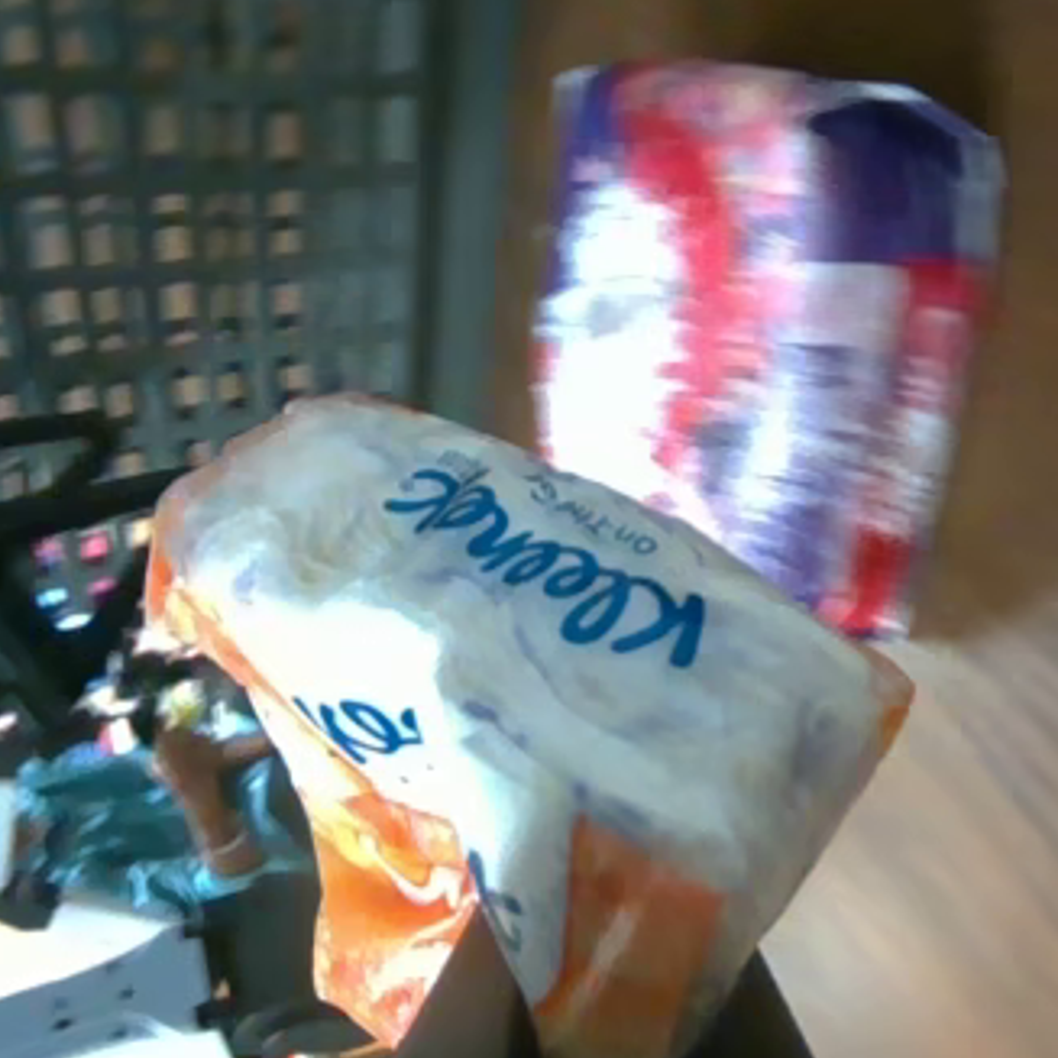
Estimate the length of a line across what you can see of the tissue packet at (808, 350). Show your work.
True span ≈ 10.9 cm
Edges: (540, 312), (963, 373)
Apparent span = √((963 − 540)² + (373 − 312)²) = 427 px
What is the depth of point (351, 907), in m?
0.114
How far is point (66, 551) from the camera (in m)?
0.330
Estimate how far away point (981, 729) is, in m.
0.253
